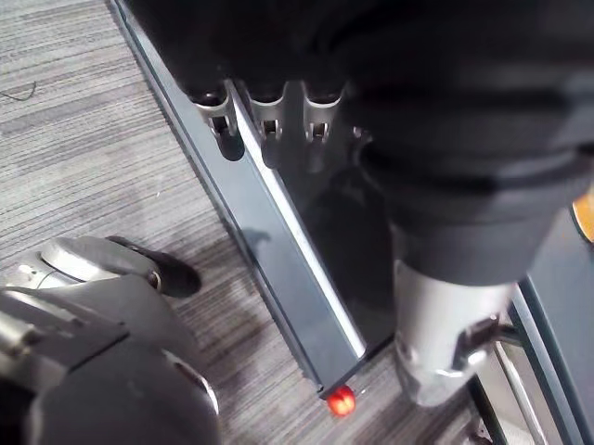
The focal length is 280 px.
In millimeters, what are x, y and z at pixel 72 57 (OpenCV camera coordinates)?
(-442, -328, 534)

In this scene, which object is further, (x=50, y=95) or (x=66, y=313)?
(x=50, y=95)

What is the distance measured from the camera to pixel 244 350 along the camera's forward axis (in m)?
0.59

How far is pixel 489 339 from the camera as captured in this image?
0.09 metres

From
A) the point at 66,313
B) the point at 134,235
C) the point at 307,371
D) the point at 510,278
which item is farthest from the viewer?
the point at 134,235

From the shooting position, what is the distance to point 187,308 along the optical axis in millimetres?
561

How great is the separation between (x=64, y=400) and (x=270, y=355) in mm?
531

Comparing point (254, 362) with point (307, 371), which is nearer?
point (307, 371)

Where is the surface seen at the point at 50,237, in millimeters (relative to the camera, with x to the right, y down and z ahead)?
(-450, 13, 499)

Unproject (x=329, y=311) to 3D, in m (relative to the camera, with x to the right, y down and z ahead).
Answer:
(0.044, 0.143, 0.500)

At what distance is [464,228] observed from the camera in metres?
0.07

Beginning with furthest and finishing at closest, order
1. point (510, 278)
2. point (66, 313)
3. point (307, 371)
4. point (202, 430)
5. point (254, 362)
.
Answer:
point (254, 362)
point (307, 371)
point (66, 313)
point (202, 430)
point (510, 278)

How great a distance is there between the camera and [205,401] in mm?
171

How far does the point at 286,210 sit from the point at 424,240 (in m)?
0.42

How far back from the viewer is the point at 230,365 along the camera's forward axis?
576 millimetres

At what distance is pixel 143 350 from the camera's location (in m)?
0.17

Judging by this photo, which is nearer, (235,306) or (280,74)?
(280,74)

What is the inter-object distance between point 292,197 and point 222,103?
0.37m

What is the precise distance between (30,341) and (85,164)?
1.671 feet

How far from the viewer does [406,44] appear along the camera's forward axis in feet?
0.17

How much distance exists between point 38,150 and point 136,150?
156mm

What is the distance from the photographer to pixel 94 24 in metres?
0.55

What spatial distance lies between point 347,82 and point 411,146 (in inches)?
0.87
